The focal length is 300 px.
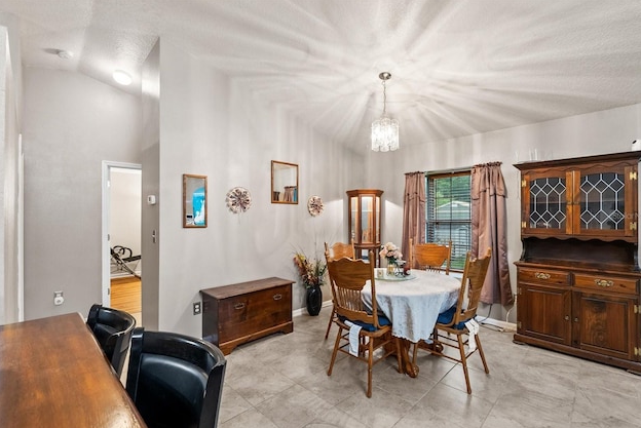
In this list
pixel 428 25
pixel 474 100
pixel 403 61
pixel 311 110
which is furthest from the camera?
pixel 311 110

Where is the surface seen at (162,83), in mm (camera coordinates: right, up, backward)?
(-1585, 1311, -3037)

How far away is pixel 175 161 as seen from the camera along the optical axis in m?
3.11

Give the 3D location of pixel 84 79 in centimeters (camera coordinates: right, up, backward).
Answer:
(-302, 172, -387)

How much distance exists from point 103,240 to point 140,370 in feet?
12.2

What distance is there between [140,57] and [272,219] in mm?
2350

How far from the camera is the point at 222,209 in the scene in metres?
3.47

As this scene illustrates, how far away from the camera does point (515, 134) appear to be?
3.70 m

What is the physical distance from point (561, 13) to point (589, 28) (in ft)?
0.95

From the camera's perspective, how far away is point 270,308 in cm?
346

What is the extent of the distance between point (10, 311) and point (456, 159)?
15.9ft

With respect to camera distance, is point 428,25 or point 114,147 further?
point 114,147

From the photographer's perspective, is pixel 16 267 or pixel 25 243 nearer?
pixel 16 267

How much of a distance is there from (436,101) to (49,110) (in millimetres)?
4591

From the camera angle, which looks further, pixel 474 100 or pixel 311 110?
pixel 311 110

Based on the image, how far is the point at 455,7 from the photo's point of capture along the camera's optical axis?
2.06 metres

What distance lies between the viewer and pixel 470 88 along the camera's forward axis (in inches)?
120

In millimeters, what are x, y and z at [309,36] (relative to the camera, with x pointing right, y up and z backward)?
(-93, 1531, -2597)

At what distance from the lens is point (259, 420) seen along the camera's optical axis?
205 centimetres

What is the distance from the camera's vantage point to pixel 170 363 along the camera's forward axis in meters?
1.02

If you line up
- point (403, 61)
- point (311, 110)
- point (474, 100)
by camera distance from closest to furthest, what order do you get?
1. point (403, 61)
2. point (474, 100)
3. point (311, 110)

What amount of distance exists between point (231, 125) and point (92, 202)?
2.14 m

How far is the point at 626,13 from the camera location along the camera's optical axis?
1.94 metres
